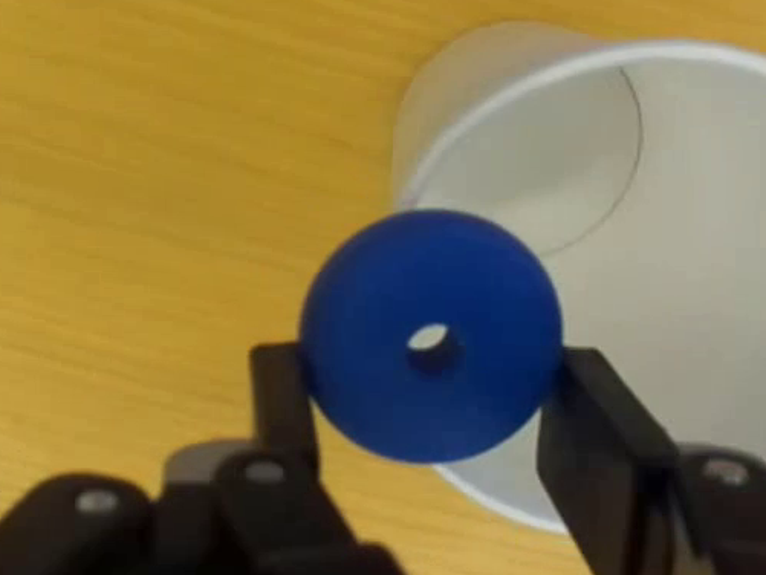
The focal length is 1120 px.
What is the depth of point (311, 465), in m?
0.13
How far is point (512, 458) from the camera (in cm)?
20.4
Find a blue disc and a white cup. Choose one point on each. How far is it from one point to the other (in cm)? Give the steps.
Blue disc: at (428, 303), depth ≈ 15.8 cm
White cup: at (693, 181), depth ≈ 26.5 cm
Difference in the image plane ≈ 8.5 cm
Depth difference = 26.5 - 15.8 = 10.7 cm
Straight-line distance = √(difference in the image plane² + depth difference²) = √(8.5² + 10.7²) = 13.7 cm
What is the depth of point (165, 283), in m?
0.30
